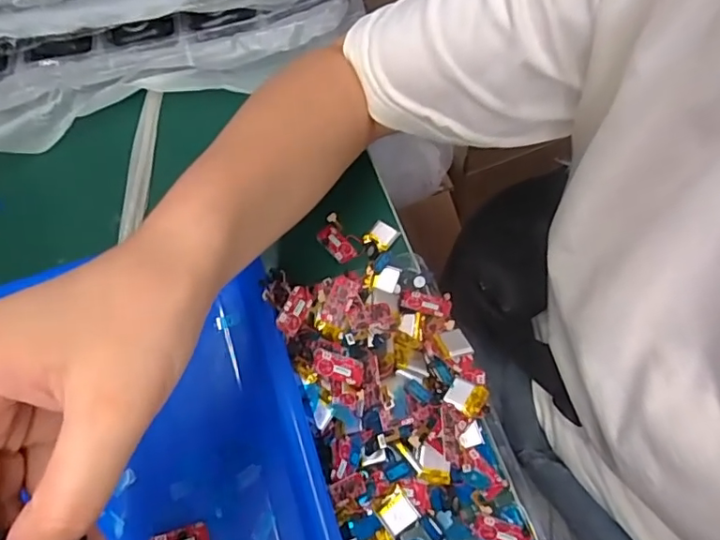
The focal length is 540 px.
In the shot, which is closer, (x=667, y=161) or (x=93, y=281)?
(x=93, y=281)

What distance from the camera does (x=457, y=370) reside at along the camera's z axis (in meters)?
0.317

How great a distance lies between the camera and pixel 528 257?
1.441 ft

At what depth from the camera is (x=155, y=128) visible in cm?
40.1

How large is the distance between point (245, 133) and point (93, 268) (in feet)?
0.366

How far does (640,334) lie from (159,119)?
13.74 inches

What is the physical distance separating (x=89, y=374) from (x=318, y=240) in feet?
0.736

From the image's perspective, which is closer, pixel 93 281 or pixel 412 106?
pixel 93 281

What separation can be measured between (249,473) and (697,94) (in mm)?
282

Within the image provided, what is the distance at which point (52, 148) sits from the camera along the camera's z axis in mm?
415

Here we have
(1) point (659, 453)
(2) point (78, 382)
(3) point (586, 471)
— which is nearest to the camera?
(2) point (78, 382)

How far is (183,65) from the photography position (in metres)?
0.420

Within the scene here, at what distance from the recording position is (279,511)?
292 mm

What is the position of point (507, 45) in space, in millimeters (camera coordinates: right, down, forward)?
(70, -106, 256)

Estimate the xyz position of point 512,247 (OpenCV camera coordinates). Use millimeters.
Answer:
(125, -19, 444)

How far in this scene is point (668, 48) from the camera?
21.6cm

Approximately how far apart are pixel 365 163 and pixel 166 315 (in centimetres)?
21.8

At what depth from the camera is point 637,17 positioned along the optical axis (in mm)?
217

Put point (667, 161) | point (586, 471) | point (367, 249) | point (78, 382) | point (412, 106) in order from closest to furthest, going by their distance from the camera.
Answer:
point (78, 382) → point (667, 161) → point (412, 106) → point (367, 249) → point (586, 471)

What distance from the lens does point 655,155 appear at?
0.799 feet

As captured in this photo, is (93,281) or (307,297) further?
(307,297)

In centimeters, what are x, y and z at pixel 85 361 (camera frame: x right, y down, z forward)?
(-8.1, 2.7, 16.0)

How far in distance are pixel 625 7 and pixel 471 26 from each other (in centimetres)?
7.1
